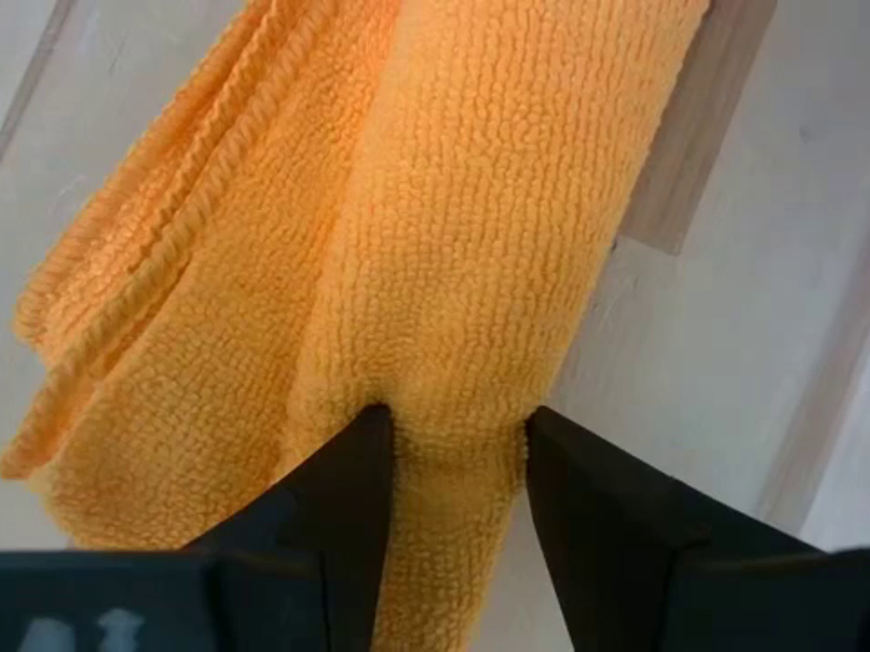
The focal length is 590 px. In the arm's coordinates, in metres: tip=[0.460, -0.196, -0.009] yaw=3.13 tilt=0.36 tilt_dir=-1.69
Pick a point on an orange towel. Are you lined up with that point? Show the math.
Orange towel: at (330, 252)
Going straight down, the gripper lands at: (452, 434)
Offset right in the image ≈ -0.022 m
Offset up in the image ≈ 0.034 m
Image right, in the arm's axes = (cos(yaw), sin(yaw)) = (cos(3.13), sin(3.13)) = (-1.000, 0.012)
Image up, in the arm's axes = (-sin(yaw), cos(yaw)) = (-0.012, -1.000)
Move = offset right × image right + offset up × image up = -0.022 × (-1.000, 0.012) + 0.034 × (-0.012, -1.000) = (0.022, -0.034) m
Goal = tip + move = (0.460, -0.196) + (0.022, -0.034) = (0.482, -0.230) m
Length of the move = √(0.022² + (-0.034)²) = 0.040 m
Lined up (within 0.02 m)? 0.040 ≥ 0.02, so no
